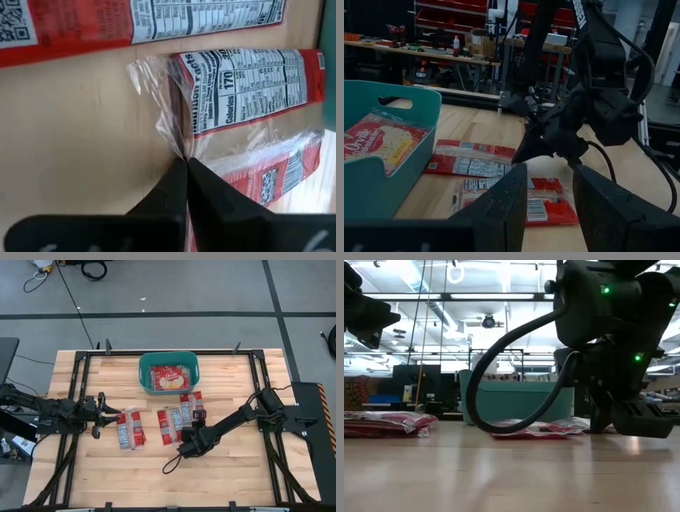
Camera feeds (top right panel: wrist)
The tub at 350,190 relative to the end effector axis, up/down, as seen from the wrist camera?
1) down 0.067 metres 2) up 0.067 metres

1

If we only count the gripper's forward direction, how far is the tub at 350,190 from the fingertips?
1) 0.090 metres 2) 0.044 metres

1

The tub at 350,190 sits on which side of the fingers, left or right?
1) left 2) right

1

